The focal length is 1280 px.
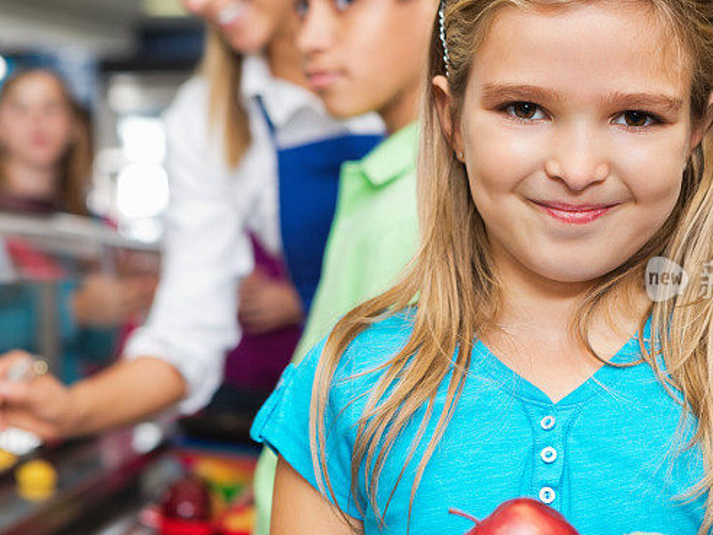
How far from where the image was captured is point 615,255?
98 centimetres

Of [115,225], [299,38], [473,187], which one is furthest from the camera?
[115,225]

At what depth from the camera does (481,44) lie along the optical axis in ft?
3.27

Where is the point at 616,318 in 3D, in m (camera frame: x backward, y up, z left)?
(-1.06, -0.04, -0.22)

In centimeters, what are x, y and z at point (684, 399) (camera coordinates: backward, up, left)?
(-102, -11, -26)

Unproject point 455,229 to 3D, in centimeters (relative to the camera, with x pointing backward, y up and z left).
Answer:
(-112, 3, -9)

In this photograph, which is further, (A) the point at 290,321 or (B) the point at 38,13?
(B) the point at 38,13

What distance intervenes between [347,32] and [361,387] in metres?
0.54

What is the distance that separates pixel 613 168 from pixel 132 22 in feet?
37.7

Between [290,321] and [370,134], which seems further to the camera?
[290,321]

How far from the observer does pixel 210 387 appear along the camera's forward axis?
7.82 ft

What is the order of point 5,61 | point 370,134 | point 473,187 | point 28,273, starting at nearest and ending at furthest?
point 473,187
point 370,134
point 28,273
point 5,61

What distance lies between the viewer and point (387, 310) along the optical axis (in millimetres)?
1143

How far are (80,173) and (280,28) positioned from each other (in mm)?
2221

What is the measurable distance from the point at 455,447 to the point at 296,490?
145 mm

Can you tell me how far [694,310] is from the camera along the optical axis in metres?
1.04

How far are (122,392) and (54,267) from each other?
0.54 meters

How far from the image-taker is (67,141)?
13.9ft

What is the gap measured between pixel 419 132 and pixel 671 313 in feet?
0.90

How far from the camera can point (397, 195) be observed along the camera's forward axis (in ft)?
4.55

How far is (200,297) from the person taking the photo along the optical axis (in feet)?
7.59

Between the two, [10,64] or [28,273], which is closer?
[28,273]

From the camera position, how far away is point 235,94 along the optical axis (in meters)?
2.29
